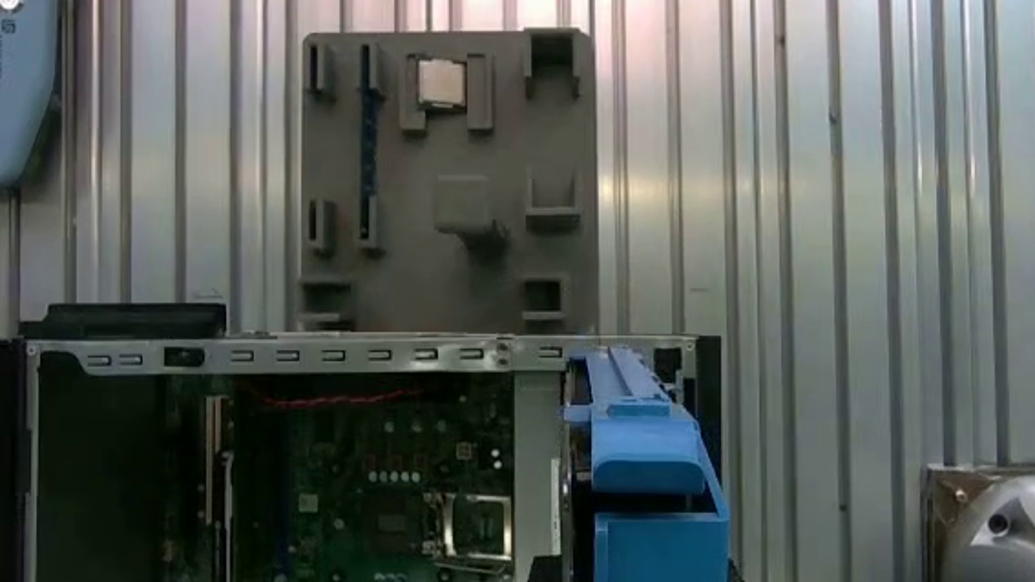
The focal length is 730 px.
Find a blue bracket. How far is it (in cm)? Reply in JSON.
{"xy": [659, 562], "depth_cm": 11.1}
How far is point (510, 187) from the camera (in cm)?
51.9
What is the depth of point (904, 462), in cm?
52.8
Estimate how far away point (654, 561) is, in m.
0.111
